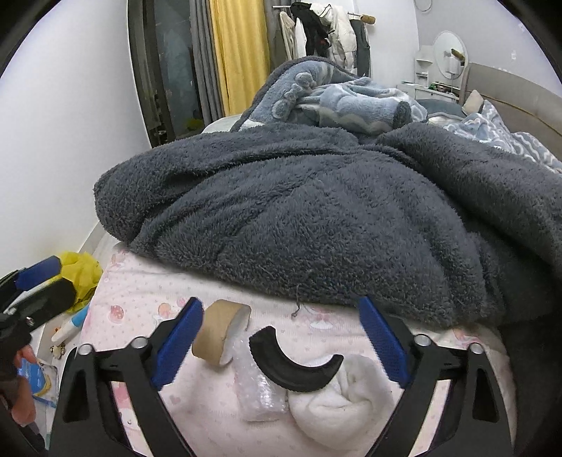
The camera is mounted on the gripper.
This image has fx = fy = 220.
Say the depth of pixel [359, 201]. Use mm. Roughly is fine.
Looks like 175 mm.
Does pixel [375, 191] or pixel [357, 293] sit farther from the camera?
Pixel [375, 191] is the more distant one.
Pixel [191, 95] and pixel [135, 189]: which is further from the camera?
Pixel [191, 95] is further away.
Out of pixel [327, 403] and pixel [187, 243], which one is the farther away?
Pixel [187, 243], by depth.
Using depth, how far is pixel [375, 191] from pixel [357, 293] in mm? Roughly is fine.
It's about 90 mm.
